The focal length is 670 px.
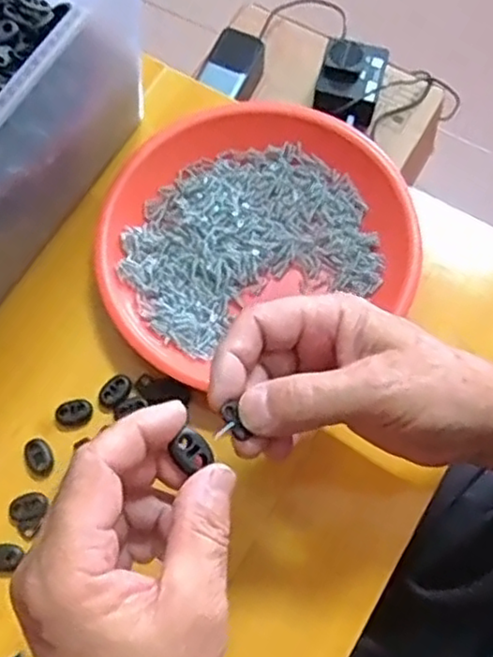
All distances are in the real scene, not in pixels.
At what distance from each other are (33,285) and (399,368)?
0.341 metres

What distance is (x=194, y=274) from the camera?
418 mm

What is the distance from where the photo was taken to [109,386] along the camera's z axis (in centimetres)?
40.2

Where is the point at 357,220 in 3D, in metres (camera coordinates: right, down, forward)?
(0.071, -0.069, 0.432)

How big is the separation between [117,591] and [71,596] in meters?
0.017

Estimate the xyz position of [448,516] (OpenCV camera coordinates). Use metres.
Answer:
(0.134, 0.125, 0.443)

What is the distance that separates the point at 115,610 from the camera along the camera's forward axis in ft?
0.745

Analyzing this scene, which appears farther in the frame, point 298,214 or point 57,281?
point 57,281

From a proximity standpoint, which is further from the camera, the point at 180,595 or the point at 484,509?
the point at 484,509

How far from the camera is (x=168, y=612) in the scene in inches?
9.16

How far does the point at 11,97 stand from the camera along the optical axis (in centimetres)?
31.0

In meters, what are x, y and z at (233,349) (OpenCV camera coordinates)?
(-0.006, 0.009, 0.298)

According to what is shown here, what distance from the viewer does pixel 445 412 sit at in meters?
0.283

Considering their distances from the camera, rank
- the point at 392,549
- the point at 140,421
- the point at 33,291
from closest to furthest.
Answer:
the point at 140,421 < the point at 392,549 < the point at 33,291

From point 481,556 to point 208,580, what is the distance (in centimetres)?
26.6

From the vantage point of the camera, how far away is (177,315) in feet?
1.328

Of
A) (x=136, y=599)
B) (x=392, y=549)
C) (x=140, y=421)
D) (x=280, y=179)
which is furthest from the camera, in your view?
(x=280, y=179)

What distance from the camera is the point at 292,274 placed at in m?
0.427

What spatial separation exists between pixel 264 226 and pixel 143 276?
8.4 centimetres

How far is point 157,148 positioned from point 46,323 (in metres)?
0.165

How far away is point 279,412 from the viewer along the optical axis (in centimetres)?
28.3

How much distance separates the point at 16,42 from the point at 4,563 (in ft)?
1.012

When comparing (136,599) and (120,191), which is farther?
(120,191)
